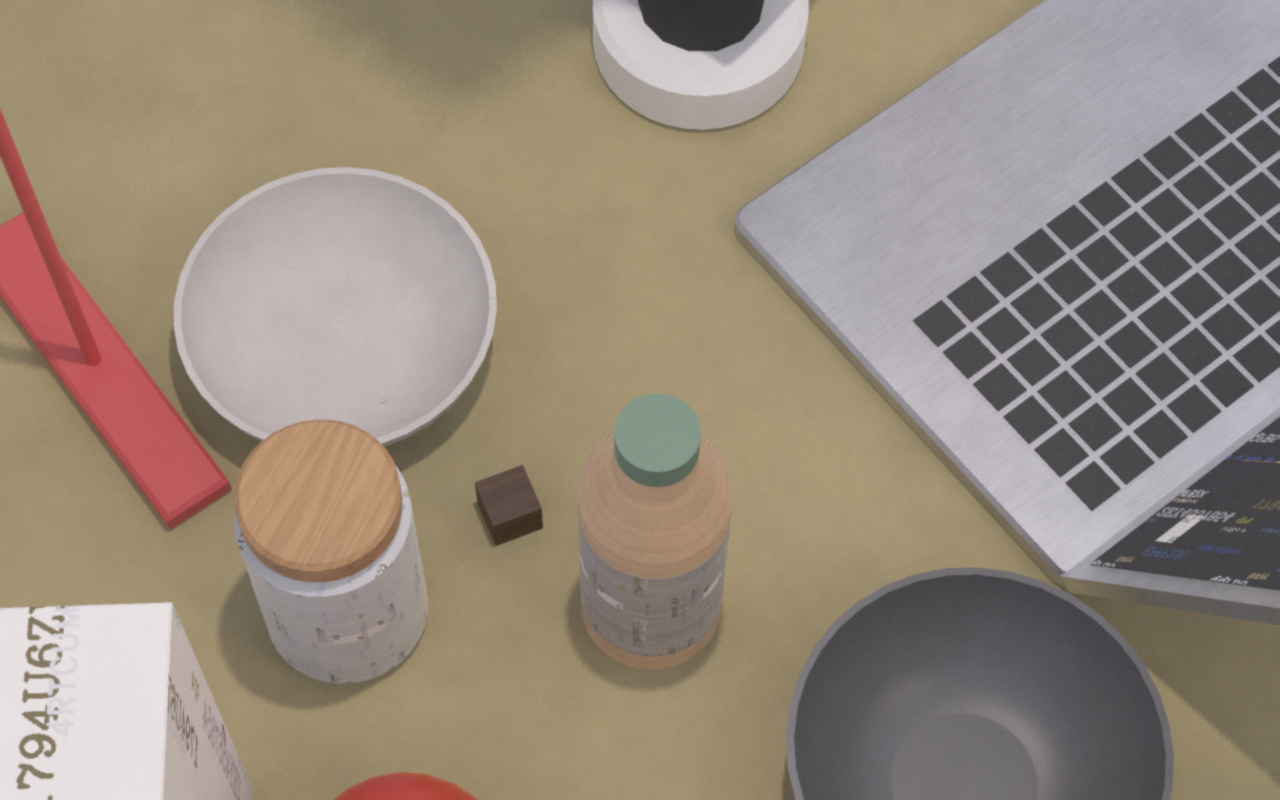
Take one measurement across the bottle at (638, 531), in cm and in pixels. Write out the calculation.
True span ≈ 5.4 cm
Edge pixels: (579, 531), (728, 531)
Span in the image = 728 − 579 = 149 px
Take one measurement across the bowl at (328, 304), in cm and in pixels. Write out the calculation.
True span ≈ 13.1 cm
Edge pixels: (175, 297), (495, 313)
Span in the image = √((495 − 175)² + (313 − 297)²) = 320 px
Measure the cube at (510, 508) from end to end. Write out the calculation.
True span ≈ 2.7 cm
Edge pixels: (497, 474), (521, 535)
Span in the image = √((521 − 497)² + (535 − 474)²) = 66 px
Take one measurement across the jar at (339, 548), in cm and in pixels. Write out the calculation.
True span ≈ 6.2 cm
Edge pixels: (250, 578), (414, 523)
Span in the image = √((414 − 250)² + (578 − 523)²) = 173 px
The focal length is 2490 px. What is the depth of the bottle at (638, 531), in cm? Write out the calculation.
Depth = focal length × true span ÷ span in the image = 2490 × 5.4 ÷ 149 = 90.2 cm
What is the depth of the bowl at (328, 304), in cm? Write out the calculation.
Depth = focal length × true span ÷ span in the image = 2490 × 13.1 ÷ 320 = 101.9 cm
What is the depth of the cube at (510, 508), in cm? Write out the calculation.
Depth = focal length × true span ÷ span in the image = 2490 × 2.7 ÷ 66 = 101.9 cm
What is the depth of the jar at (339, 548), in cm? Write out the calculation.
Depth = focal length × true span ÷ span in the image = 2490 × 6.2 ÷ 173 = 89.2 cm
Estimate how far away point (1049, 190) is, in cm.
107.7
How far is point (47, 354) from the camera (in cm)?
103.8
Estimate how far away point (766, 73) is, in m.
1.078
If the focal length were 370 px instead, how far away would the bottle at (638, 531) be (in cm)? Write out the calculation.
Depth = focal length × true span ÷ span in the image = 370 × 5.4 ÷ 149 = 13.4 cm
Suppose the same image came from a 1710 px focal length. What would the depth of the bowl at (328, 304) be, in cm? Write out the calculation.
Depth = focal length × true span ÷ span in the image = 1710 × 13.1 ÷ 320 = 70.0 cm
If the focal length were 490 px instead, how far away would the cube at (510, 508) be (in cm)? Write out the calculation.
Depth = focal length × true span ÷ span in the image = 490 × 2.7 ÷ 66 = 20.0 cm
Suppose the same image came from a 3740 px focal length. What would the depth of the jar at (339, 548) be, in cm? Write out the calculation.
Depth = focal length × true span ÷ span in the image = 3740 × 6.2 ÷ 173 = 134.0 cm
